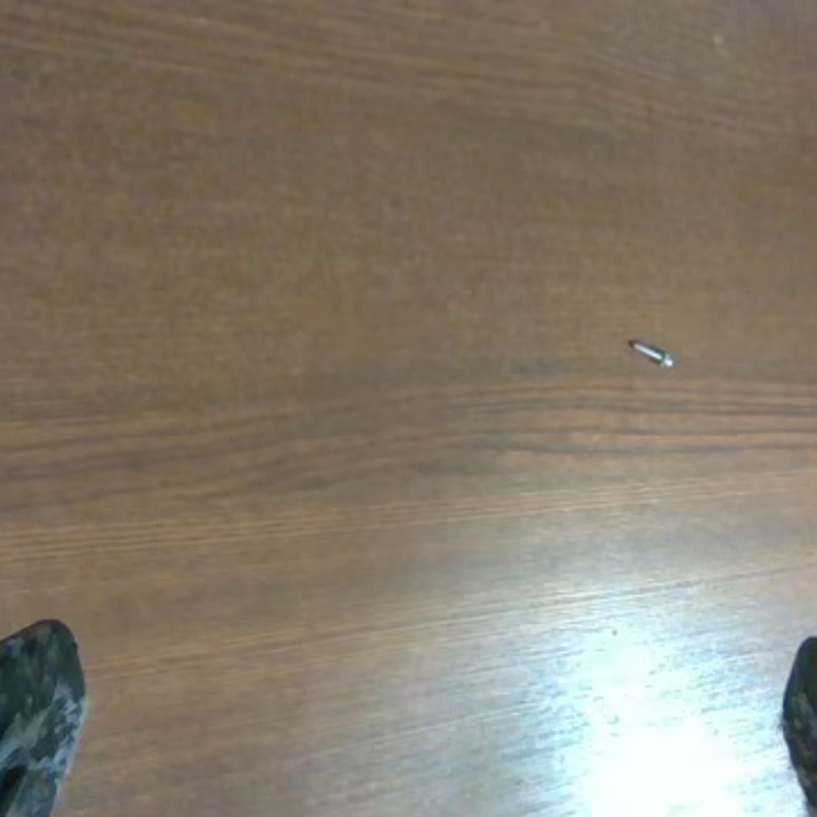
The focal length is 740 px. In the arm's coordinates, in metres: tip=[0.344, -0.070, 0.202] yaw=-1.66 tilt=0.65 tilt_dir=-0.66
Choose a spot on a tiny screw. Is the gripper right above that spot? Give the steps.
Tiny screw: pixel (645, 350)
Where the gripper would land: (239, 534)
Offset right in the picture ≈ 0.198 m
Offset up in the picture ≈ 0.088 m
Picture right, in the arm's axes = (cos(yaw), sin(yaw)) = (cos(-1.66), sin(-1.66)) = (-0.089, -0.996)
Picture up, in the arm's axes = (-sin(yaw), cos(yaw)) = (0.996, -0.089)
Move = offset right × picture right + offset up × picture up = 0.198 × (-0.089, -0.996) + 0.088 × (0.996, -0.089) = (0.070, -0.205) m
Target = tip + move = (0.344, -0.070) + (0.070, -0.205) = (0.414, -0.275) m
Distance to move = √(0.070² + (-0.205)²) = 0.217 m
Lined up (within 0.02 m)? 0.217 ≥ 0.02, so no
